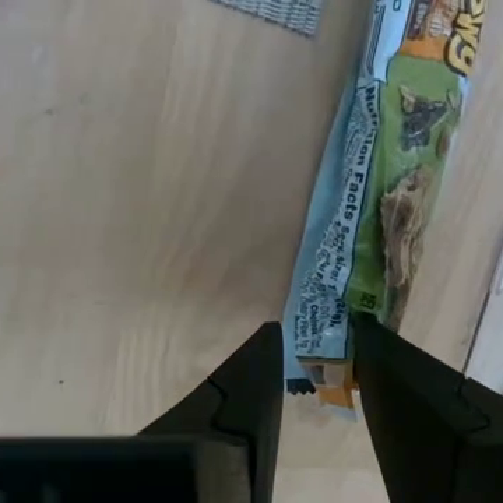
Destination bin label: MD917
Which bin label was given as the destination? The destination bin label is MD917.
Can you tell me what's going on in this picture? A black gripper is positioned around one end of a colorful snack bar package lying on a light wooden surface.
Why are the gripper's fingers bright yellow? The gripper's fingers are actually black, not bright yellow.
Relative to the gripper's current aim, how far over and up or down is the green-and-orange wrapper @ column 396, row 196, in cm? Roughly is fine. Reply in plain English. Go 2 cm to the right and 3 cm up.
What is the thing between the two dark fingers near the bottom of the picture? A snack bar wrapper
